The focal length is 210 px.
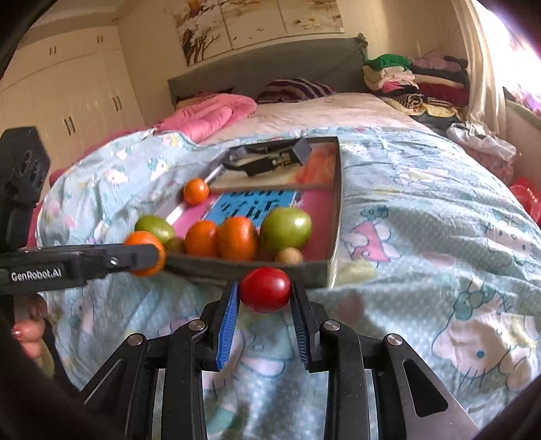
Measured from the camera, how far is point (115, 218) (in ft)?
1.17

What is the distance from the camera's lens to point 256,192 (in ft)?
0.94

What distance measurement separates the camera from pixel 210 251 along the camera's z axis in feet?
0.59

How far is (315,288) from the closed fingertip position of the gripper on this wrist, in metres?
0.04

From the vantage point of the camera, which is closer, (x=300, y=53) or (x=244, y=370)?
(x=244, y=370)

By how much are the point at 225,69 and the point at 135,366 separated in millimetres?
2402

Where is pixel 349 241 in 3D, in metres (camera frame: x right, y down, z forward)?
(0.077, 0.009, 0.186)

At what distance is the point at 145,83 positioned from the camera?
1949mm

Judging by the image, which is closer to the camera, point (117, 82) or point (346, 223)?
point (346, 223)

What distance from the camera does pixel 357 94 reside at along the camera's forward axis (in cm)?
123.0

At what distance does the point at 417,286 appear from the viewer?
0.11 m

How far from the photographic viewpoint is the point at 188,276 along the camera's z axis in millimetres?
192

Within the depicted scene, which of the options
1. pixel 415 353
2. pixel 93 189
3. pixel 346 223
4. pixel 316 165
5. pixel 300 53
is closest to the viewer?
pixel 415 353

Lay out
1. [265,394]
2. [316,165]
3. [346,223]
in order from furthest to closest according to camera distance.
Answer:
[316,165] → [346,223] → [265,394]

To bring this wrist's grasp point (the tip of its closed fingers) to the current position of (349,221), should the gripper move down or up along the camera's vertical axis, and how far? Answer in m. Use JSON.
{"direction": "up", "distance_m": 0.047}

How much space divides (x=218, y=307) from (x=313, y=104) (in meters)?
1.24

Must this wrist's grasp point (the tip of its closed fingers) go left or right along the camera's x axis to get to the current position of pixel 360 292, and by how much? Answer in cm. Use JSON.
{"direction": "right", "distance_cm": 5.9}

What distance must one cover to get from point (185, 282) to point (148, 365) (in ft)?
0.44

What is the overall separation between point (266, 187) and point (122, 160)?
0.48 m

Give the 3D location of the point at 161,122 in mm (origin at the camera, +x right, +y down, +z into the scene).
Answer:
(-614, -631, 976)

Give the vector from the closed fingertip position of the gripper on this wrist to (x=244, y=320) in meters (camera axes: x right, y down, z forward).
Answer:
(-0.019, 0.035, 0.028)

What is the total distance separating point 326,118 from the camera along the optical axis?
0.64 meters

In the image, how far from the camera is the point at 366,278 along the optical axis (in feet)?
0.50

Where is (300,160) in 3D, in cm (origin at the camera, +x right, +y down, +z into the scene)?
(4.7, -10.0, 28.1)

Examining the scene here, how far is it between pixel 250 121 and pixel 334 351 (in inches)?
39.08

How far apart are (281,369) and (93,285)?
243mm

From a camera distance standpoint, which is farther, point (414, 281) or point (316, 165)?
point (316, 165)
